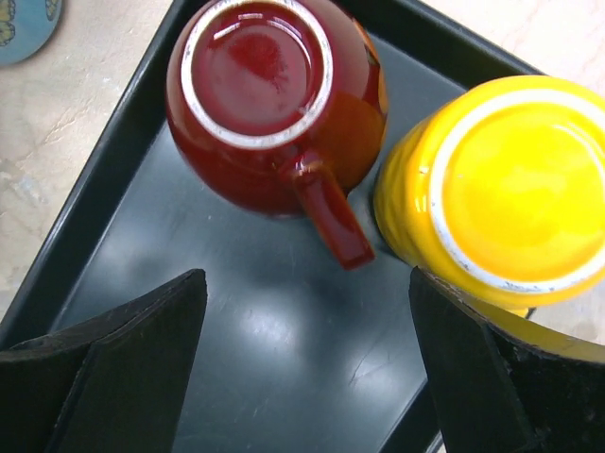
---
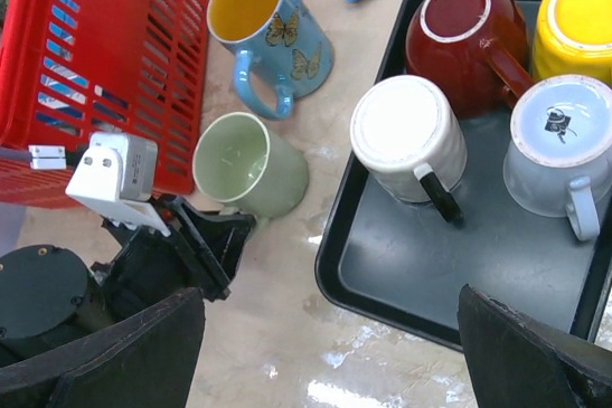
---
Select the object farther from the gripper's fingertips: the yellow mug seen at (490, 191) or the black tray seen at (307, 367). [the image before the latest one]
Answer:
black tray
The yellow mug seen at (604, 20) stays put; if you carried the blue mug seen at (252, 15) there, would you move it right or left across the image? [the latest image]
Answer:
right
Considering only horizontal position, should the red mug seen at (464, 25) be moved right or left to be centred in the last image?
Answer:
left
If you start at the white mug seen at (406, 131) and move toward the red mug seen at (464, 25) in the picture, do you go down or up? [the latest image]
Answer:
up
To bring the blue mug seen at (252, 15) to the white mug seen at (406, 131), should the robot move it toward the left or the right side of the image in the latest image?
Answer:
right
